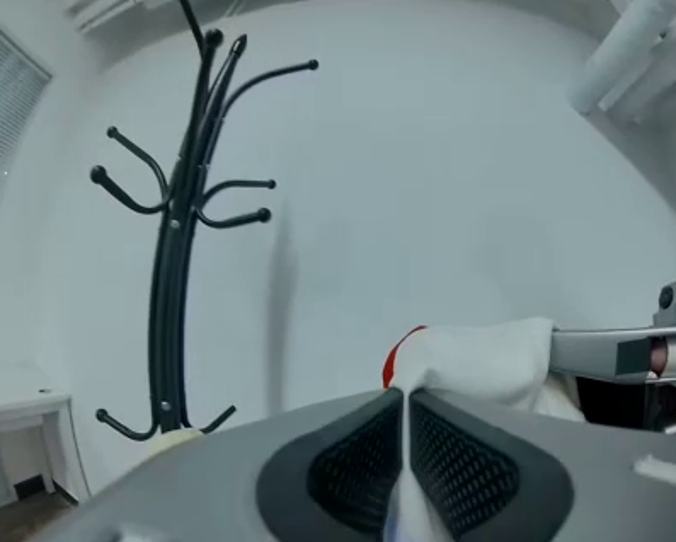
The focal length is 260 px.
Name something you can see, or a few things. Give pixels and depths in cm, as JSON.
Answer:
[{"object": "coat stand", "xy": [184, 229], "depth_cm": 36.8}]

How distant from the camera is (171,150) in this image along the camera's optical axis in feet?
3.016

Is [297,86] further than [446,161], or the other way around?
[297,86]

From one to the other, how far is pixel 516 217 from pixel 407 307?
425 mm

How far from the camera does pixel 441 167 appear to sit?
693 millimetres

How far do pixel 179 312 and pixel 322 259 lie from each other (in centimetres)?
41.4

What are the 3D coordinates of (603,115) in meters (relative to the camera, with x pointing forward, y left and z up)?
(0.588, -1.037, 0.656)

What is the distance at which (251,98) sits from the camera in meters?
0.882

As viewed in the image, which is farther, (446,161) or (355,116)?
(355,116)

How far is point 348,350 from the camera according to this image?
0.673 meters

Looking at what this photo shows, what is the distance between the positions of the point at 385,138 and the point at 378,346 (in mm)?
623

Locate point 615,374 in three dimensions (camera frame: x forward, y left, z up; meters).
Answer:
(0.084, -0.146, -0.060)

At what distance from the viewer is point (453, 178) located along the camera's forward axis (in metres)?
0.681

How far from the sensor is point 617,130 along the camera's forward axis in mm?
568

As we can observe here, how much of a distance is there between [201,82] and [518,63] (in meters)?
1.150

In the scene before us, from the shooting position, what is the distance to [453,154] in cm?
69.2

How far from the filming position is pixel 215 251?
79.9cm

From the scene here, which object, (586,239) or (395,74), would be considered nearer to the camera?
(586,239)
